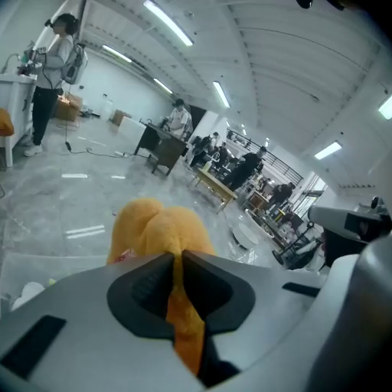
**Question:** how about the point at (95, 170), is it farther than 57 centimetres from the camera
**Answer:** yes

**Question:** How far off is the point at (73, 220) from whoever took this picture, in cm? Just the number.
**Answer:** 54

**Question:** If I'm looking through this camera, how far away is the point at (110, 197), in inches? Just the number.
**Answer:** 38

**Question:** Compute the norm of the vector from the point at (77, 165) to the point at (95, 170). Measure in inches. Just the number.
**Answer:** 10

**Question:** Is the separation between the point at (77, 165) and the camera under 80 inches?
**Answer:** yes

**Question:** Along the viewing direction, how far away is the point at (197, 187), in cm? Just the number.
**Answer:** 297

